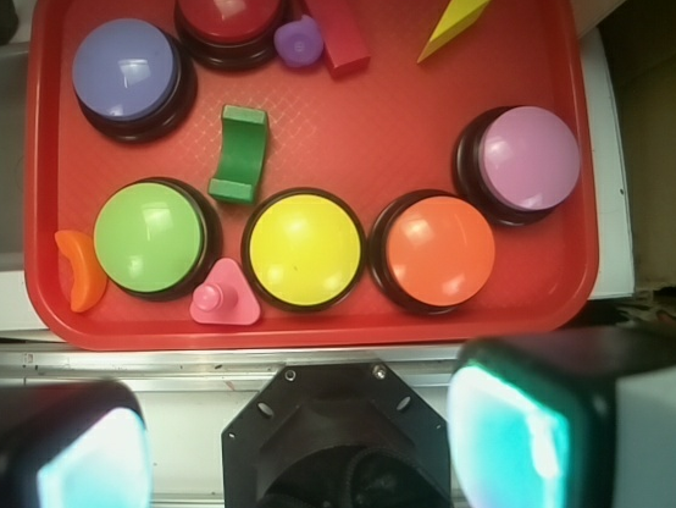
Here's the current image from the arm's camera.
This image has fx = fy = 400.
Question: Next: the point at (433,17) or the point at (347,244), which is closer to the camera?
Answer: The point at (347,244).

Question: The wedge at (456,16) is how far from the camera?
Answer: About 29 cm.

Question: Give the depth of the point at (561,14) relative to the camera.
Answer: About 31 cm.

